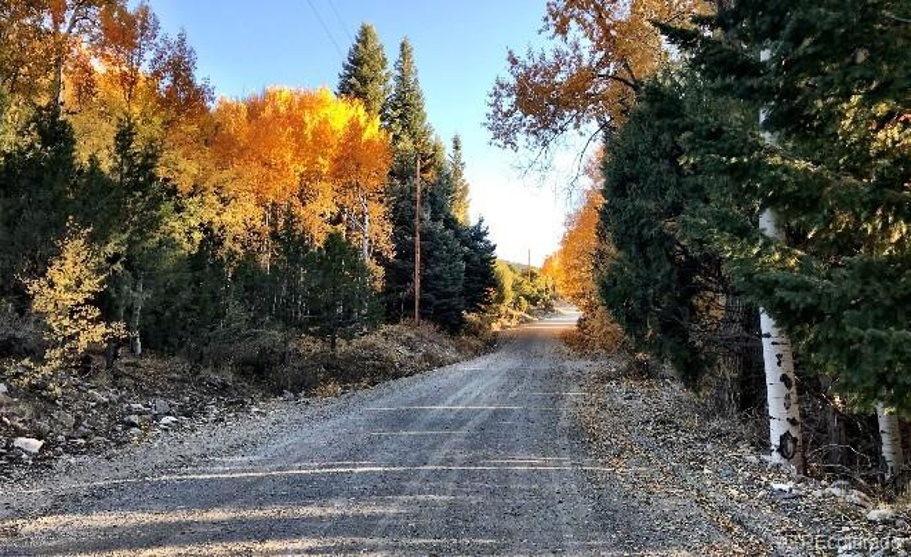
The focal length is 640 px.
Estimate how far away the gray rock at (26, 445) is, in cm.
799.6
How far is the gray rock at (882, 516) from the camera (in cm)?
520.7
